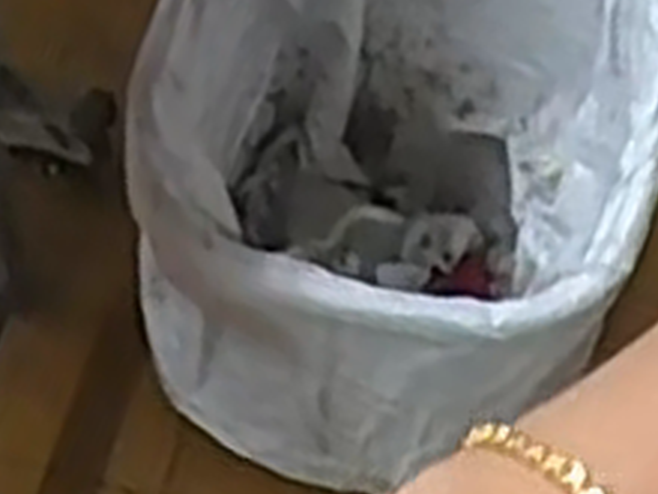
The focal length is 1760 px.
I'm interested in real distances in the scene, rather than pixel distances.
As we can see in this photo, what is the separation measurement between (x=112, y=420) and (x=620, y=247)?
0.467m

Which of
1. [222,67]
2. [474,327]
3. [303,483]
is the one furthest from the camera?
[303,483]

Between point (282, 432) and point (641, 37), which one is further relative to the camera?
point (282, 432)

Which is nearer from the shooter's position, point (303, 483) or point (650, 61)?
point (650, 61)

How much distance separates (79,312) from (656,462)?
1182mm

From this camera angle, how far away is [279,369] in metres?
1.220

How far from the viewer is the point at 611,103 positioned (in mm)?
1207

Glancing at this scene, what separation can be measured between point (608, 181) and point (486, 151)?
24.5 centimetres

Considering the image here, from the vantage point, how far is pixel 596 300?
1.096m

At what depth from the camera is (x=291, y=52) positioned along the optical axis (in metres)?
1.341

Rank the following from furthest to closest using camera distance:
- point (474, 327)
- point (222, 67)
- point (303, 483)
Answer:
point (303, 483) → point (222, 67) → point (474, 327)

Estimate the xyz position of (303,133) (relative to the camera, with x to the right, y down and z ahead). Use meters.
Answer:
(-0.020, -0.090, 1.397)

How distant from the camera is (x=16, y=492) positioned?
135.6cm

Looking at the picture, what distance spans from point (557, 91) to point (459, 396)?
281 mm

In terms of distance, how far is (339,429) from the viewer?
1.265 meters

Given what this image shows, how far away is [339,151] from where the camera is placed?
1409mm

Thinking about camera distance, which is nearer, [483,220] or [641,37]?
[641,37]

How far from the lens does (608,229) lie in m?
1.115

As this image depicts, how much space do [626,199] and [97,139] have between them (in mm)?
478

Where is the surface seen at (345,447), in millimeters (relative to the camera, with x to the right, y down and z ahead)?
(12, 146, 1287)

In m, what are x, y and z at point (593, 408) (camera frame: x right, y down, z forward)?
(0.043, 0.026, 0.291)

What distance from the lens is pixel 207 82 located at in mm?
1195

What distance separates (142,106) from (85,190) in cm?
36.2
